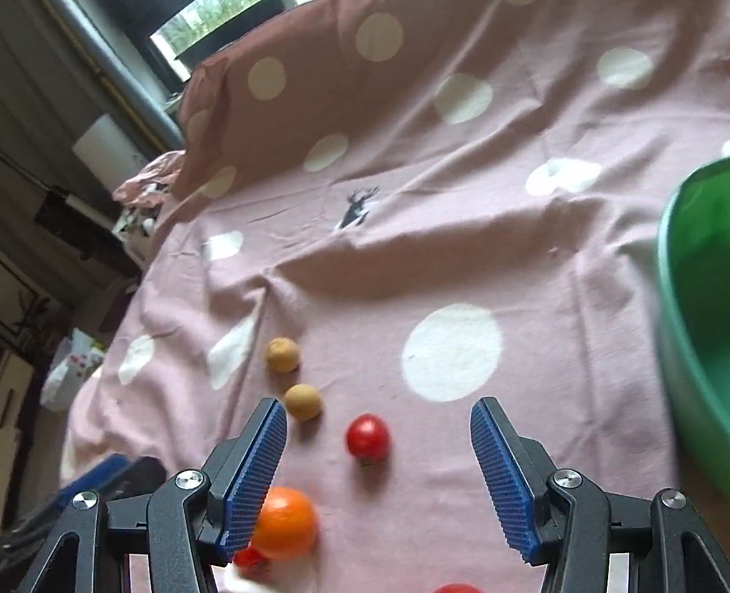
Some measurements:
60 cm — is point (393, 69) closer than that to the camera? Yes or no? Yes.
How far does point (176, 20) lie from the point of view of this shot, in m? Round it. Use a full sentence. Point (176, 20) sits 0.94 m from the camera.
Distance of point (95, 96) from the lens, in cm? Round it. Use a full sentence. In this image, the depth of point (95, 96) is roughly 85 cm.
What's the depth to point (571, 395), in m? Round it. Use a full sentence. In this image, the depth of point (571, 395) is roughly 0.18 m.
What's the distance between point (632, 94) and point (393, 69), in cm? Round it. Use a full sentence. The 3D distance between point (632, 94) and point (393, 69) comes to 30 cm.
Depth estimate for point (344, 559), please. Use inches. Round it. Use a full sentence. From the lens, point (344, 559) is about 7 in away.
